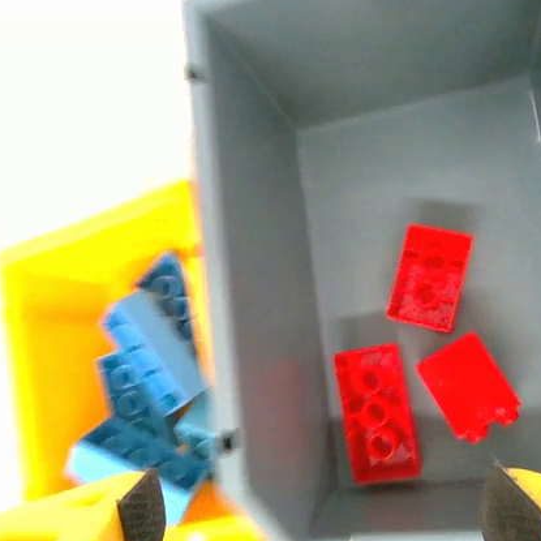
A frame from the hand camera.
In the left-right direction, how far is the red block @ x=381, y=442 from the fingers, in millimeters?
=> right 31mm
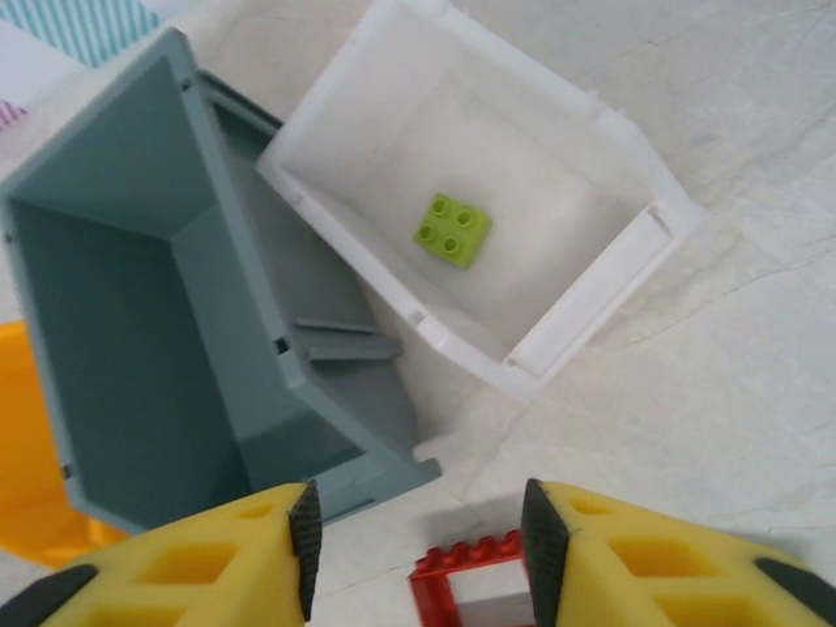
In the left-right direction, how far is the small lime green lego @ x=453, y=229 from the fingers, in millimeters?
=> right 21mm
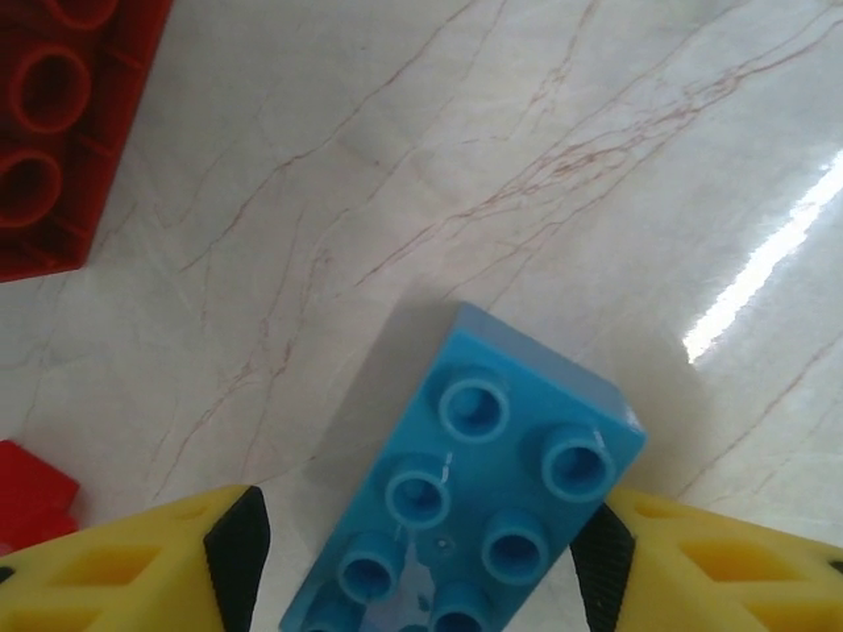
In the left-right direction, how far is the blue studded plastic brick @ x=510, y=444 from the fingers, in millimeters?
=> right 12mm
